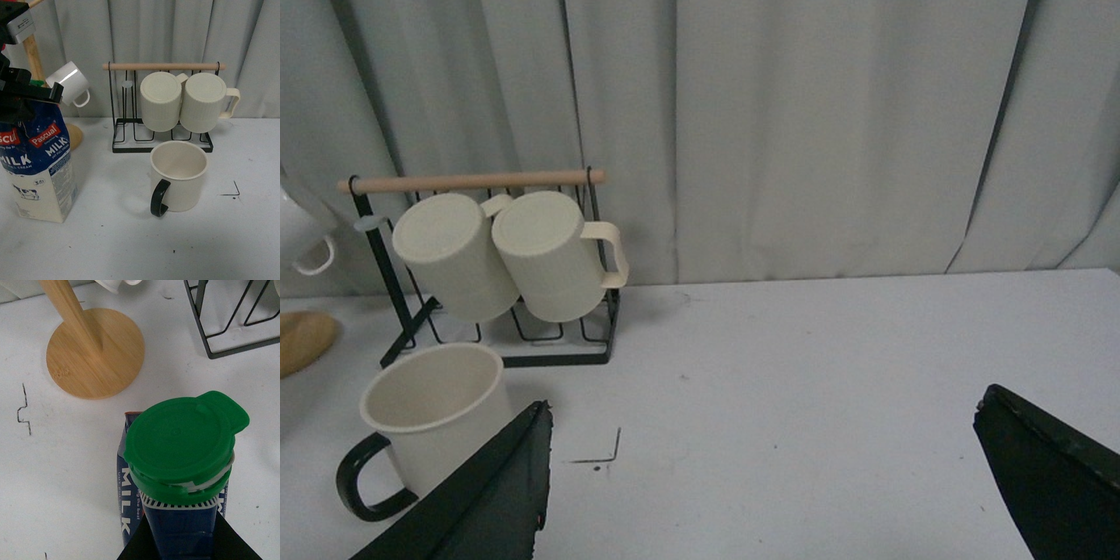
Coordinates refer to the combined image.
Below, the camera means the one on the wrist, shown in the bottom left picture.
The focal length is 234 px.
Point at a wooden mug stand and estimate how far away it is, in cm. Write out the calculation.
Position in the image: (95, 353)
Endpoints: (49, 341), (140, 332)
Span in the image = √((140 - 49)² + (341 - 332)²) = 91 px
Physical span ≈ 12.0 cm
Depth = focal length · physical span / span in the image = 234 · 12.0 / 91 = 30.9 cm
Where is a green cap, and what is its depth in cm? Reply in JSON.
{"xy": [182, 437], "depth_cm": 6.4}
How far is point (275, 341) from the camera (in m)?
0.29
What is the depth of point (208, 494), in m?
0.06
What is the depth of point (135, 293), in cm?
32.5
